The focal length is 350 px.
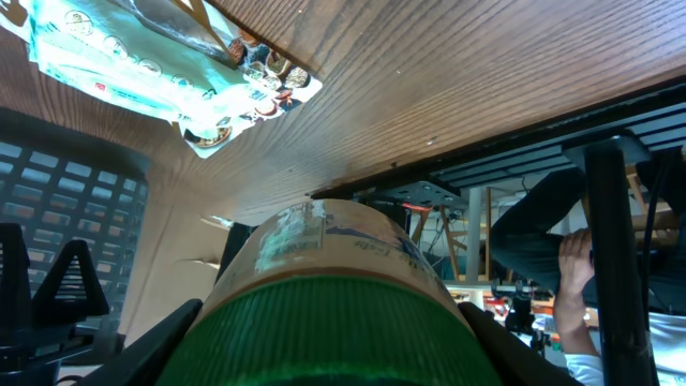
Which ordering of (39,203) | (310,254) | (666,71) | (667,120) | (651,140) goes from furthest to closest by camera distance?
1. (39,203)
2. (651,140)
3. (667,120)
4. (666,71)
5. (310,254)

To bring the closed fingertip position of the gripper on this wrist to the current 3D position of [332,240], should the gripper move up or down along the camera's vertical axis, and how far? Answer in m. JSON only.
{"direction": "up", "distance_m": 0.023}

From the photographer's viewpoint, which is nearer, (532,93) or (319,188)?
(532,93)

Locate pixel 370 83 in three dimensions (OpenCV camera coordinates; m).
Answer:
(0.024, -0.085, 0.274)

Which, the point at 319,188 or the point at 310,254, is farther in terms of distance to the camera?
the point at 319,188

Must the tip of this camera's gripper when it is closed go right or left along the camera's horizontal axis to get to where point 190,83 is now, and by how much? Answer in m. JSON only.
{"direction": "left", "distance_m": 0.095}

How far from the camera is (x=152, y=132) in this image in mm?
436

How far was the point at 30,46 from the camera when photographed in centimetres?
20.2

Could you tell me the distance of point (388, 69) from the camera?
10.06 inches

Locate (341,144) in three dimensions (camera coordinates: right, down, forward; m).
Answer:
(0.001, -0.052, 0.385)

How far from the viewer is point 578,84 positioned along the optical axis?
237 mm

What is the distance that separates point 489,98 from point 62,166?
518 millimetres

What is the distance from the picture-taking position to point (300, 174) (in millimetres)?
496

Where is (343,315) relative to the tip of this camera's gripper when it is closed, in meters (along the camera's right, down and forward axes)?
(0.001, -0.012, -0.032)

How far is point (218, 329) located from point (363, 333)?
0.028 m

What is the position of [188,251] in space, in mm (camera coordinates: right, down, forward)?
(-398, 157, 907)

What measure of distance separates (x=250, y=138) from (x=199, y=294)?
65.2cm

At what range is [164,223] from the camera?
0.881 meters

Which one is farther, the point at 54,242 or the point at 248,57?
the point at 54,242

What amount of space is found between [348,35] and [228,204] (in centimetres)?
57.7

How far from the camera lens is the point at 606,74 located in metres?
0.226

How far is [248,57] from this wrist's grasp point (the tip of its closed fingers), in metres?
0.202

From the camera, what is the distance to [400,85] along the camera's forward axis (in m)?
0.271

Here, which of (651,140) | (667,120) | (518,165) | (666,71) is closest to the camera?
(666,71)

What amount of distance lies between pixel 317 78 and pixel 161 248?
767mm

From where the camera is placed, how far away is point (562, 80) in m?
0.238

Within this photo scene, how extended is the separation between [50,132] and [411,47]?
47.8cm
